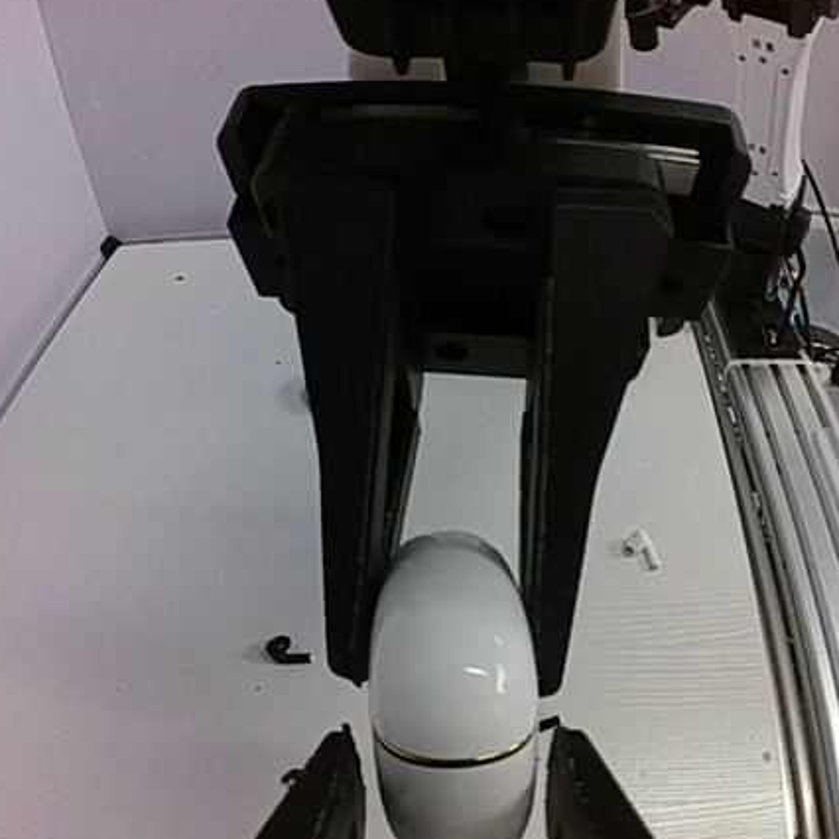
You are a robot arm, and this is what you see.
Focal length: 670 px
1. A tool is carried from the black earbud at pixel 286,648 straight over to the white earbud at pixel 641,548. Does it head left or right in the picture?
right
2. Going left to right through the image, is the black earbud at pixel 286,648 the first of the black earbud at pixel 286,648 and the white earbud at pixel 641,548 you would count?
yes
